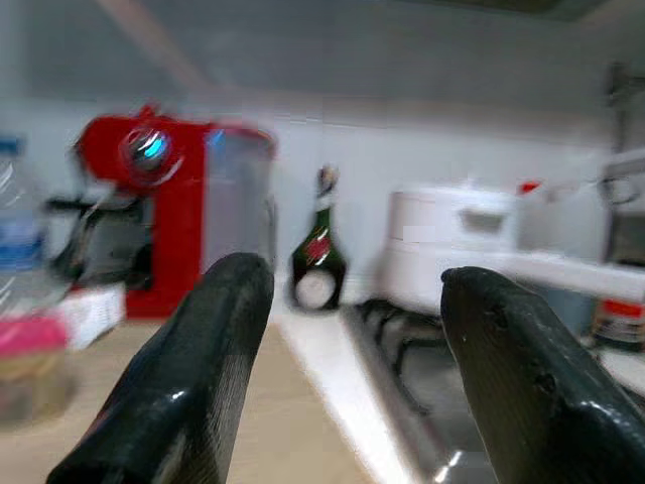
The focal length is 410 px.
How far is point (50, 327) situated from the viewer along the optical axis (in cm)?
31.0

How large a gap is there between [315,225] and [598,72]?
664 mm

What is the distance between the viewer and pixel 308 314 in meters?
0.67

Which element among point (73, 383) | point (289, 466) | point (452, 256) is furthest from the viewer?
point (452, 256)

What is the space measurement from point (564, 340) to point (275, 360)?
417mm

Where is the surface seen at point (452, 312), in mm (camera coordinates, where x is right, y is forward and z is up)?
(31, 97, -18)

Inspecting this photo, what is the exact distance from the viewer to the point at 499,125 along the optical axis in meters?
0.82

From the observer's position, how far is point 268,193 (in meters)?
0.63

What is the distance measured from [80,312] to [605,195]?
788 mm

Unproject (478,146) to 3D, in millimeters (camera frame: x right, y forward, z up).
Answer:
(312, 816, 177)

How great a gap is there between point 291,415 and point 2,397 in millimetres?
208

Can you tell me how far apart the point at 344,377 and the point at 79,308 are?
0.35m

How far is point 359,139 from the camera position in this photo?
796 millimetres

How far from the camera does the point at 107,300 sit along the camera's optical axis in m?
0.52

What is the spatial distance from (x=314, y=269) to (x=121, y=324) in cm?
29.0

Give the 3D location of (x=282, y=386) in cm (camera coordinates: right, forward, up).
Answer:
(-3.8, 38.9, -14.5)

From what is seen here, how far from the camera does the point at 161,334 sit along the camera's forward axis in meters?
0.06

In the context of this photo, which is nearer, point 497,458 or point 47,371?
point 497,458

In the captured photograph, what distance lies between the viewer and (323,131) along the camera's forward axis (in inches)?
31.17

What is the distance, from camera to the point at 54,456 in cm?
26.0

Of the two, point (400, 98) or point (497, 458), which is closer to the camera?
point (497, 458)

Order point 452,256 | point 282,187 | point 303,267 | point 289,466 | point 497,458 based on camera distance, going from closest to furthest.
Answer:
point 497,458
point 289,466
point 452,256
point 303,267
point 282,187

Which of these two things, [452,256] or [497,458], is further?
[452,256]
